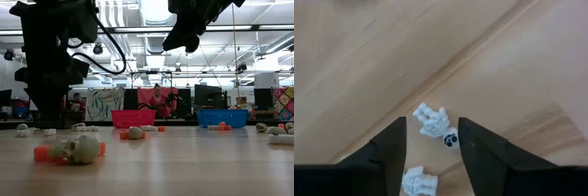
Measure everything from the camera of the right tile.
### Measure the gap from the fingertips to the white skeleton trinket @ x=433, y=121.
The white skeleton trinket @ x=433, y=121 is 17 millimeters away.

